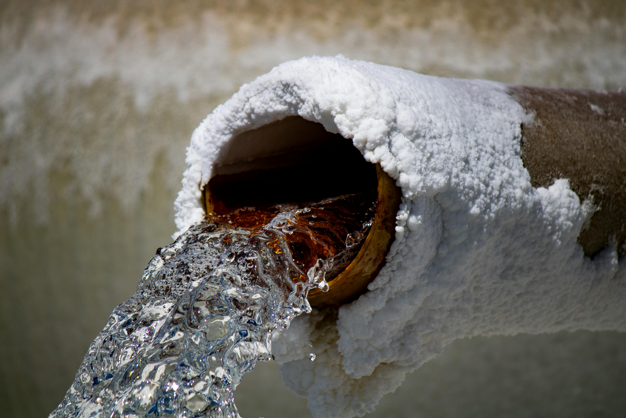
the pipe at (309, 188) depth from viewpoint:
16.0 inches.
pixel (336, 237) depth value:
12.9 inches.
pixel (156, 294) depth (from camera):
12.9 inches.
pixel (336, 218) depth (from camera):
13.3 inches.
